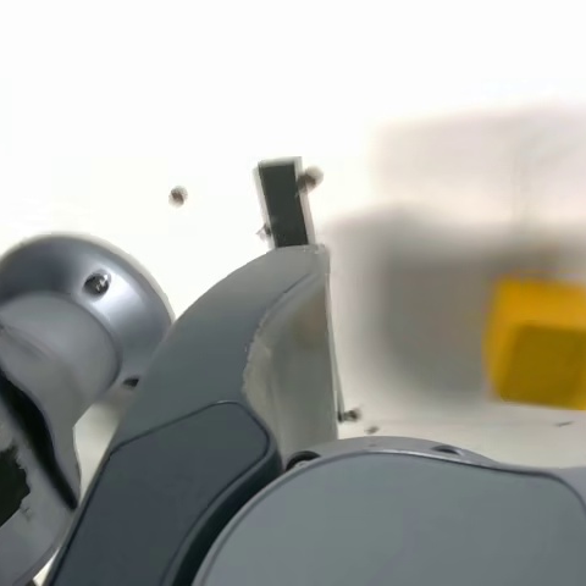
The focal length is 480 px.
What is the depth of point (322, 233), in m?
0.22
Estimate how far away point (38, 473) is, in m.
0.19
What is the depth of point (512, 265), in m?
0.21
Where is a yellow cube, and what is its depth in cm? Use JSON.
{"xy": [553, 336], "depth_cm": 18.6}
